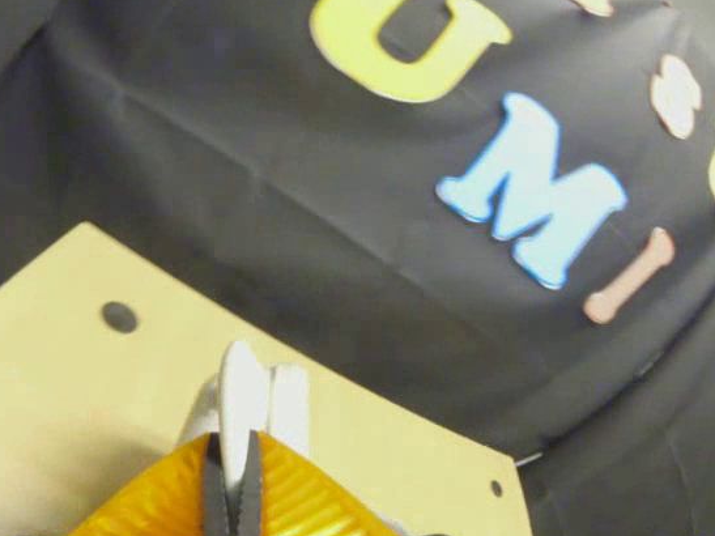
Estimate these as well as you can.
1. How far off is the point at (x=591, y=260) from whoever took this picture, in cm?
96.2
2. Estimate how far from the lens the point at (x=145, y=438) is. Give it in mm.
430
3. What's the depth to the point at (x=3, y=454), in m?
0.273
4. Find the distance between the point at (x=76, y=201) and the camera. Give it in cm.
88.7
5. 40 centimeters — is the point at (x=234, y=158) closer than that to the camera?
no
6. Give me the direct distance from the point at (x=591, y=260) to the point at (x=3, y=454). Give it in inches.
47.4
